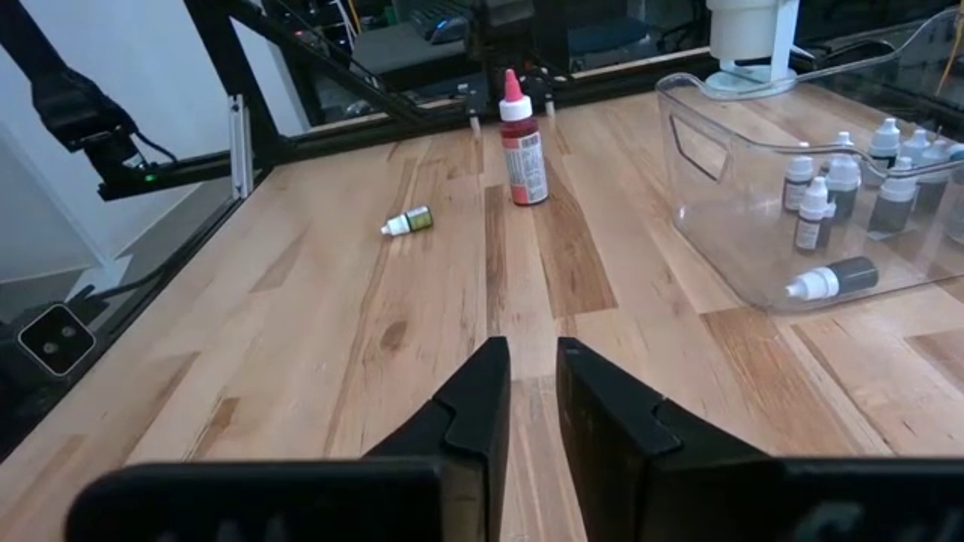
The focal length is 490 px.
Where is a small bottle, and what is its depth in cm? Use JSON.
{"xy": [520, 127], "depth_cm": 42.7}
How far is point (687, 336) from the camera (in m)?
0.286
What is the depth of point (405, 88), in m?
1.002
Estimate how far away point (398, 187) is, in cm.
57.3
